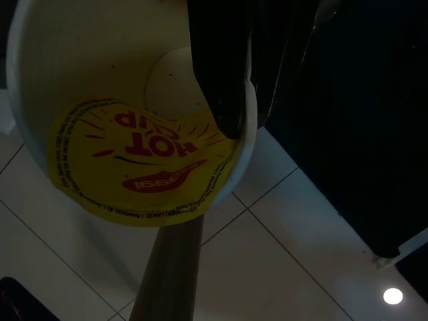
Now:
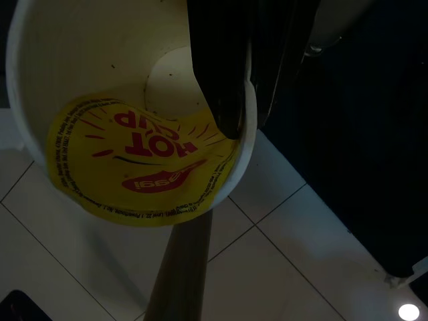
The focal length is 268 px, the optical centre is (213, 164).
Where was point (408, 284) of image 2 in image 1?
[395, 264]
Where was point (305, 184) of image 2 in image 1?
[297, 167]
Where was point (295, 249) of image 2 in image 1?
[287, 232]
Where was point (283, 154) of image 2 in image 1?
[275, 138]
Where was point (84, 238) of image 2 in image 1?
[76, 224]
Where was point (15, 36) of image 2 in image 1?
on the gripper
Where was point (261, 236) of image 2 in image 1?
[253, 220]
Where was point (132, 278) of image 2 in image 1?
[125, 263]
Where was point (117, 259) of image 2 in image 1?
[110, 244]
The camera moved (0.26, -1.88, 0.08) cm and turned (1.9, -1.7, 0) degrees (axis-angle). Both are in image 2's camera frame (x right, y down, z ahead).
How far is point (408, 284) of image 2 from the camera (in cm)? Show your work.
Same point in image 1: (395, 264)
Lens distortion: small
With the camera's turn undone = (395, 264) rotated by (-1.9, 1.7, 0) degrees = (409, 277)
Parallax in y = 277 - 284 = -7 px, too small to triangulate
Depth ≈ 69.0 cm
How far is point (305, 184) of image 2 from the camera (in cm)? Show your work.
Same point in image 1: (297, 167)
Lens distortion: small
With the camera's turn undone = (297, 167) rotated by (-1.9, 1.7, 0) degrees = (306, 176)
Parallax in y = 176 - 184 = -8 px, too small to triangulate
Depth ≈ 69.6 cm
